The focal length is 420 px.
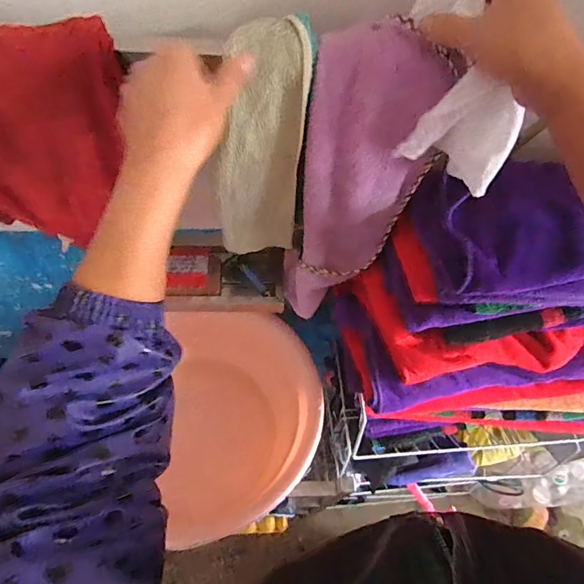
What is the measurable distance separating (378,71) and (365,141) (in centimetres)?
5.7

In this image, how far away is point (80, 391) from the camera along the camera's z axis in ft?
0.76

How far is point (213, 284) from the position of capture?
512 mm

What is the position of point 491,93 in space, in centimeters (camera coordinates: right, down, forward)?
(15.1, -15.0, 31.7)

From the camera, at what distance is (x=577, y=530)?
1.14 metres

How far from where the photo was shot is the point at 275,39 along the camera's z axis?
327 millimetres

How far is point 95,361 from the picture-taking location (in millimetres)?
236

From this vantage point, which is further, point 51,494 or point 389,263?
point 389,263

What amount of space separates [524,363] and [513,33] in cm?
30.6

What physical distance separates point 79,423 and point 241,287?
38.8 centimetres

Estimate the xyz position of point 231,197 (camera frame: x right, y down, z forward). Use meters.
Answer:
(-0.060, -0.094, 0.422)

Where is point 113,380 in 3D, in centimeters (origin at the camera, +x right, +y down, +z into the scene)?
(-10.2, 5.1, 24.3)

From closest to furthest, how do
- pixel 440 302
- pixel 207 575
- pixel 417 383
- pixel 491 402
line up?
pixel 440 302
pixel 417 383
pixel 491 402
pixel 207 575

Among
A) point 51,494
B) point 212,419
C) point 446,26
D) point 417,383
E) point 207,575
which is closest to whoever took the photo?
point 51,494

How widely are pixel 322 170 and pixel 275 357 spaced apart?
14.00 inches

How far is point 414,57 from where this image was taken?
1.106 feet

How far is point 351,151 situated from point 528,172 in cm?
18.8

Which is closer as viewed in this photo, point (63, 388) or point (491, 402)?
point (63, 388)

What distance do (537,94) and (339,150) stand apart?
16.1cm

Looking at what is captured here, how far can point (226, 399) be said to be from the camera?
0.70 m

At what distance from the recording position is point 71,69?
1.074 feet

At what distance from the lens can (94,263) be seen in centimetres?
25.5

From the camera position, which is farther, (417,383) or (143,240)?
(417,383)
